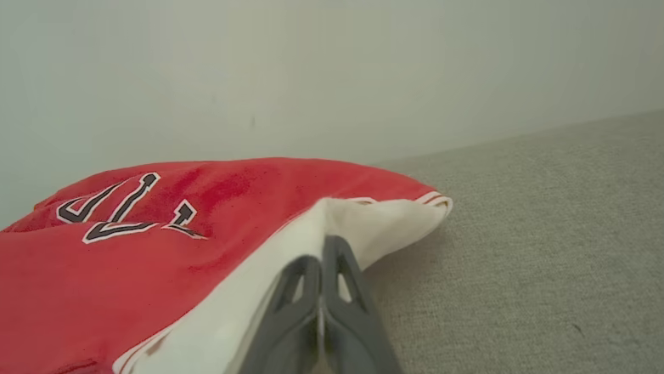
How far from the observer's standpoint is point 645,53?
0.382 meters

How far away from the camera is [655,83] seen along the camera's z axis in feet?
1.296

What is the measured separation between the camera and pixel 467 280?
182 mm

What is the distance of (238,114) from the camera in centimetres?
43.6

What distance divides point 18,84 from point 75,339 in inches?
14.78

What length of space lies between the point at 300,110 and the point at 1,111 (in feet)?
1.060

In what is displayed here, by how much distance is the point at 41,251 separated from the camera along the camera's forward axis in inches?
8.72

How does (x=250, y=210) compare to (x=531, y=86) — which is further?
(x=531, y=86)

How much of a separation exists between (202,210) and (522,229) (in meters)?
0.167

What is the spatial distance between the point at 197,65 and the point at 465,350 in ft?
1.188

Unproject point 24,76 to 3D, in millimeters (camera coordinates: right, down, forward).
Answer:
(-313, -112, 424)

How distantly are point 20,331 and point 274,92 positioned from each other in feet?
0.979

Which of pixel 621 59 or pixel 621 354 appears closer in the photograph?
pixel 621 354

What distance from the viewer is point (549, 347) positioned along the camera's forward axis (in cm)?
14.7

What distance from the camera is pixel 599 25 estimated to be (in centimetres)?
37.1

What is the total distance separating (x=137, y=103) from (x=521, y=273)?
400 mm

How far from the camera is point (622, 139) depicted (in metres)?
0.261

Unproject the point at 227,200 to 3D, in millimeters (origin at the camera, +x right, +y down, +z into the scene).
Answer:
(-57, 7, 228)

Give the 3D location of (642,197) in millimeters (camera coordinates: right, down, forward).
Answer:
(155, 5, 205)

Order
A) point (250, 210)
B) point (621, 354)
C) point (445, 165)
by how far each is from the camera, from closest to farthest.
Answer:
1. point (621, 354)
2. point (250, 210)
3. point (445, 165)

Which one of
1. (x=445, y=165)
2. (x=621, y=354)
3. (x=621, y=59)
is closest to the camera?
(x=621, y=354)

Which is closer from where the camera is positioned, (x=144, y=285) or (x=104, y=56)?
(x=144, y=285)

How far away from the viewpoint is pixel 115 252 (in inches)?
8.40
